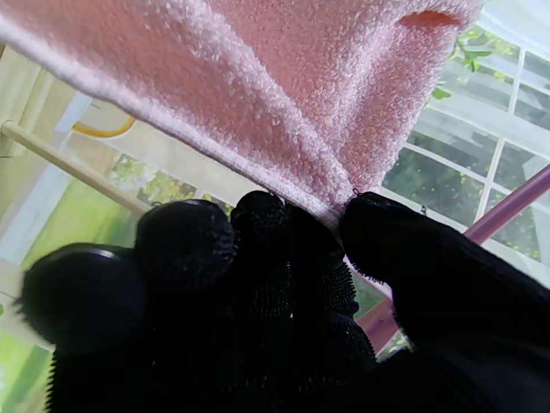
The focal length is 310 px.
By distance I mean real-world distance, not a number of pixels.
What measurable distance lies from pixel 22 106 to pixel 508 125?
71.2cm

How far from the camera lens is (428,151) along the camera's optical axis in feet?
1.757

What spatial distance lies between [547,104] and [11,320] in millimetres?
930

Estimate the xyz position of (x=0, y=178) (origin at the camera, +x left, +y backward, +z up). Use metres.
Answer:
(0.326, -0.371, 0.033)

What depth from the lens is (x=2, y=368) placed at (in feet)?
1.393

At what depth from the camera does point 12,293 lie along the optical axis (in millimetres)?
439

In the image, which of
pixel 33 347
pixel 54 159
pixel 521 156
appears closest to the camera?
pixel 54 159

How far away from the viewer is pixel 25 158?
39.1 cm

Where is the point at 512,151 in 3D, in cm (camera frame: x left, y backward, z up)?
(-41.5, -53.9, 9.5)

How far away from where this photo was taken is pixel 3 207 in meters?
0.399

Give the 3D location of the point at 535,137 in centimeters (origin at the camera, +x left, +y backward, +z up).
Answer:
(-46.0, -54.2, 12.1)

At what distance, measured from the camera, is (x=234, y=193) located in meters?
0.502

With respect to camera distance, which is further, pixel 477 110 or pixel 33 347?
pixel 477 110

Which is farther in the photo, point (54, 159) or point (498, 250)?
point (498, 250)

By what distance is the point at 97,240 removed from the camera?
1.512ft

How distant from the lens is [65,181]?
1.520ft

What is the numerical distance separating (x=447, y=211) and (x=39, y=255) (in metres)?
0.634

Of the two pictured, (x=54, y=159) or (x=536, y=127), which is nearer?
(x=54, y=159)

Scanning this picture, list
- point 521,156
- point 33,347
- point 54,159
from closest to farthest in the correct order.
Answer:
point 54,159, point 33,347, point 521,156

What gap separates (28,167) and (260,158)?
1.454 feet

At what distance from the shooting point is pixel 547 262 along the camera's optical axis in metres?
0.506

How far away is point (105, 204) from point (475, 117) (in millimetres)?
631

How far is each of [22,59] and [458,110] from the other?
0.620 meters
